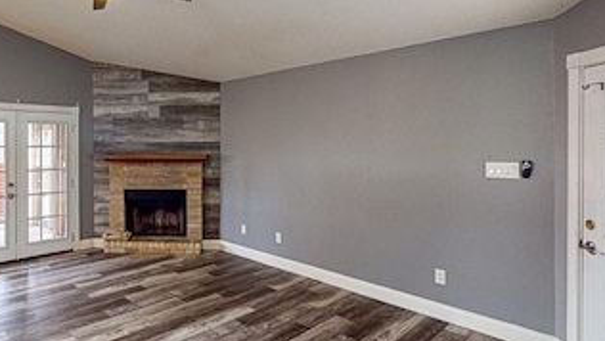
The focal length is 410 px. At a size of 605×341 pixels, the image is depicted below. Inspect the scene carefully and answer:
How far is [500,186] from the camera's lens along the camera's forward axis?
3571mm

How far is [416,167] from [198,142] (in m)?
3.02

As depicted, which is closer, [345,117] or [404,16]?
[404,16]

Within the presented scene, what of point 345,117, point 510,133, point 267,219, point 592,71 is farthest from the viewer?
point 267,219

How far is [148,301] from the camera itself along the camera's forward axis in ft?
12.0

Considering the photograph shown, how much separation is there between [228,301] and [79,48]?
364 cm

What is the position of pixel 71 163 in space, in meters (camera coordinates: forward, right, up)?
(5.06, -3.22, 0.09)

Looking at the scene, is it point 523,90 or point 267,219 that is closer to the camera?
point 523,90

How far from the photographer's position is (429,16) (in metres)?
3.27

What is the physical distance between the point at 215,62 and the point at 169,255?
260 centimetres

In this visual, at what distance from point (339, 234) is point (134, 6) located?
3.07 metres

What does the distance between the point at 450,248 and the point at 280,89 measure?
8.17 ft

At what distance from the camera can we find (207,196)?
5.69 m

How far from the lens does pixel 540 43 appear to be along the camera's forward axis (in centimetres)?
332

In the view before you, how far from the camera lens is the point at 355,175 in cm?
440

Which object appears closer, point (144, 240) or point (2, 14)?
point (2, 14)

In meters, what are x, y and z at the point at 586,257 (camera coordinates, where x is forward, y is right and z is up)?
(3.11, 1.71, -0.53)

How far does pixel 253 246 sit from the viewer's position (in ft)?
17.7

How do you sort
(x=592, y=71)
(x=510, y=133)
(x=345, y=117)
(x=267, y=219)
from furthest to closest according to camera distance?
(x=267, y=219) → (x=345, y=117) → (x=510, y=133) → (x=592, y=71)

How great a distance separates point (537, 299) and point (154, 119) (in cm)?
456

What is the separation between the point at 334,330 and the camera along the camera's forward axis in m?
3.48

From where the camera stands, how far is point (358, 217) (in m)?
4.40

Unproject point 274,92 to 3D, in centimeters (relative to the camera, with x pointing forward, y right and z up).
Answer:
(503, -42, 98)
